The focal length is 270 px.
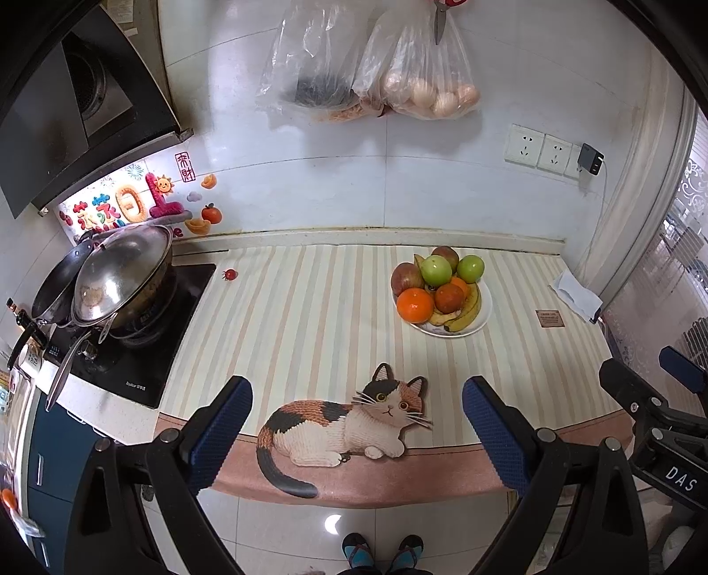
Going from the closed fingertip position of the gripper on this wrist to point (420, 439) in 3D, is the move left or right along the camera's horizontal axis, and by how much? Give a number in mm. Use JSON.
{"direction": "right", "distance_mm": 100}

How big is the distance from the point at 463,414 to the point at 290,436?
27.8 cm

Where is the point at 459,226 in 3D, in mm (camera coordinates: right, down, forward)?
(261, -185, 627)

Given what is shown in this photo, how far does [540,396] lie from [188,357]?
68.7cm

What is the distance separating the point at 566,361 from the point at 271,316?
2.046 ft

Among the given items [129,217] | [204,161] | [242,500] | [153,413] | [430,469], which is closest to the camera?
[430,469]

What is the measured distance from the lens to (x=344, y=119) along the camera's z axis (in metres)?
0.403

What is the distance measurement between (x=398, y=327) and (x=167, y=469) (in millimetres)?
475

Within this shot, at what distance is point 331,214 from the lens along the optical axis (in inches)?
24.45

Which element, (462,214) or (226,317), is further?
(462,214)

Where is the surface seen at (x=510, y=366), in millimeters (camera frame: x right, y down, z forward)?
(290, 123, 436)

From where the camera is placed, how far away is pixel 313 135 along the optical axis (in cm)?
46.7

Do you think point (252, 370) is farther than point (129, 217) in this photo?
No

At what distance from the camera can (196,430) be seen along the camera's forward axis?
2.89 inches

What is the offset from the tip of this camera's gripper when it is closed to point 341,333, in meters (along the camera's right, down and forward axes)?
(-0.025, 0.027, 0.373)

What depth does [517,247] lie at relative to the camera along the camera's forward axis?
0.642 metres

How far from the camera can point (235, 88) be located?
36.9cm

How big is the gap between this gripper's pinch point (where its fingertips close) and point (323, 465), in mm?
305

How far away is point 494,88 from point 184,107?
0.631m

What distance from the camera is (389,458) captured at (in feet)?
1.154

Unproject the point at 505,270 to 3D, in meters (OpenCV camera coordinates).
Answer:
(0.375, -0.074, 0.599)

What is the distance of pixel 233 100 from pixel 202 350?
0.512 m

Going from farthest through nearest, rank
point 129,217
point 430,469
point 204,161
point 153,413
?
1. point 129,217
2. point 204,161
3. point 153,413
4. point 430,469

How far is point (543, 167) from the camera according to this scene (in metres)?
0.461

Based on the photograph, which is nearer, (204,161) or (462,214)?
(204,161)

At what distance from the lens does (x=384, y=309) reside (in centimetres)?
53.5

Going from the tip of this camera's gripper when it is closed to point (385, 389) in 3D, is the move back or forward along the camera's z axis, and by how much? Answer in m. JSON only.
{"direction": "forward", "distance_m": 0.299}
